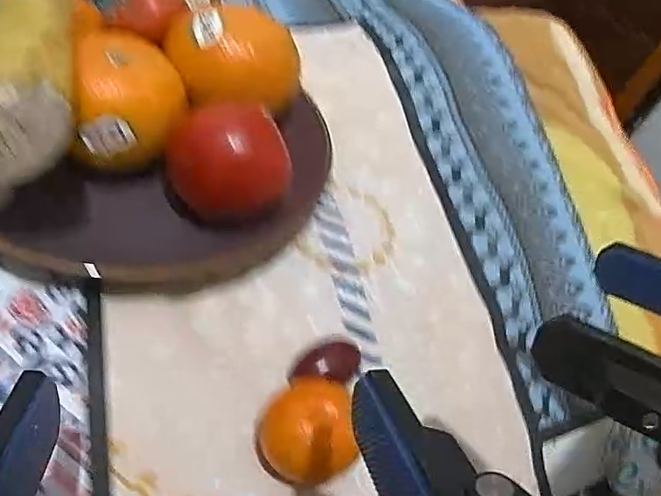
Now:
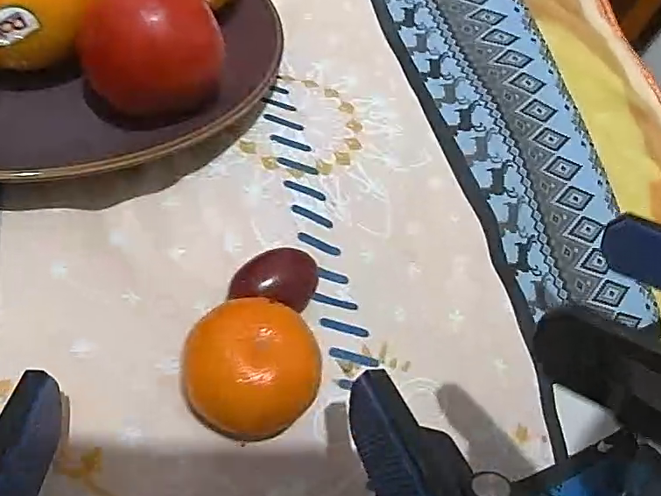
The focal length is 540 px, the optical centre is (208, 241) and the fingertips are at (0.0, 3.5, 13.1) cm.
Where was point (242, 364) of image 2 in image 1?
[308, 431]
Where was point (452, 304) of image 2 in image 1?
[464, 382]
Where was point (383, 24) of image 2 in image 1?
[414, 134]
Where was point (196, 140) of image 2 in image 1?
[265, 245]
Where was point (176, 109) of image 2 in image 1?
[248, 218]
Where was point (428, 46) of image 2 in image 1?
[451, 153]
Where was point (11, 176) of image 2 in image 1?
[116, 270]
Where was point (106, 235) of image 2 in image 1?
[191, 322]
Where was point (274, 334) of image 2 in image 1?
[326, 403]
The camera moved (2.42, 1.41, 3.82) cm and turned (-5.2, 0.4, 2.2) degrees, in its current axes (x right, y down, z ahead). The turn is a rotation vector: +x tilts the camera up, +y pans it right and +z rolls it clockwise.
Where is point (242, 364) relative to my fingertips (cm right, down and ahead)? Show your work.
Same point in image 1: (308, 431)
Lens distortion: too large to triangulate
Depth by eye ≈ 12.3 cm
Right of the camera = (x − centre x) × depth ÷ focal length = (242 − 208) × 12.3 ÷ 540 = 0.8 cm
Down from the camera = (y − centre y) × depth ÷ focal length = (364 − 241) × 12.3 ÷ 540 = 2.8 cm
From the fingertips = (right, down, depth) − fingertips = (0.8, 2.8, 12.3) − (0.0, 3.5, 13.1) = (0.8, -0.7, -0.8) cm
Between the fingers? yes
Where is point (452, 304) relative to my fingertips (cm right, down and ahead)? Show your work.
Same point in image 1: (464, 382)
Lens distortion: too large to triangulate
Depth by eye ≈ 16.4 cm
Right of the camera ≈ 8.0 cm
Down from the camera ≈ 2.1 cm
From the fingertips = (right, down, depth) − fingertips = (8.0, 2.1, 16.4) − (0.0, 3.5, 13.1) = (8.0, -1.4, 3.3) cm
Between the fingers? no
